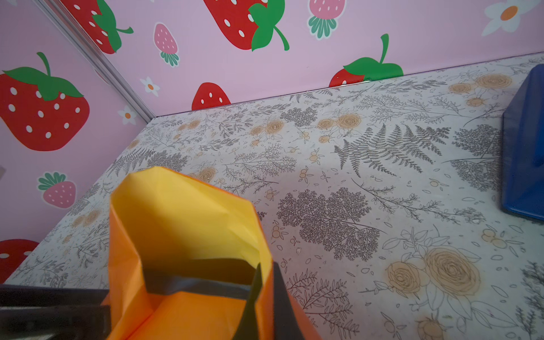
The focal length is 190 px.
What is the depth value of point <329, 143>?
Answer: I'd estimate 33 cm.
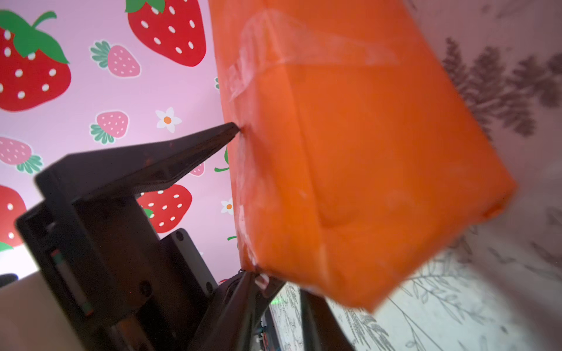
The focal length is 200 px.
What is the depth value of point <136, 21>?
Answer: I'd estimate 46 cm.
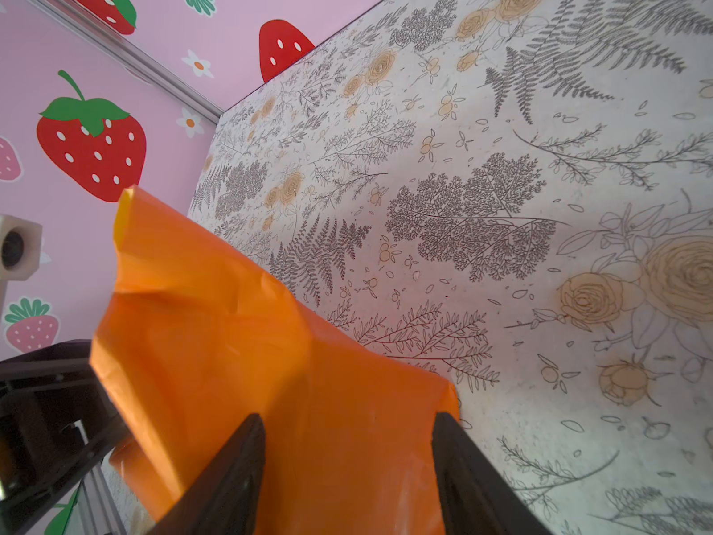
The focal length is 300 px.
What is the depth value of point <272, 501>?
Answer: I'd estimate 10 cm.
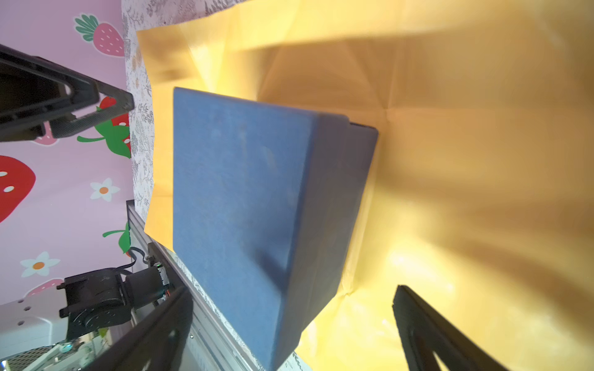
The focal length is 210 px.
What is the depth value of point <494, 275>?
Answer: I'd estimate 10 cm.
